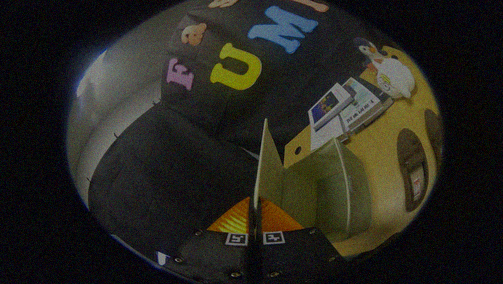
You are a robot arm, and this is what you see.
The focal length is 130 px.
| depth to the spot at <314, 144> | 49.3 centimeters |
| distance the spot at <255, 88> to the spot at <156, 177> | 90.8 centimeters |
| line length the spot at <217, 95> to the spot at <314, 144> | 71.9 centimeters |
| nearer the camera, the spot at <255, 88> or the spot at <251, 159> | The spot at <255, 88> |
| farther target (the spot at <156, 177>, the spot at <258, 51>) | The spot at <156, 177> |
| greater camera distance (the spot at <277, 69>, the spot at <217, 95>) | The spot at <217, 95> |
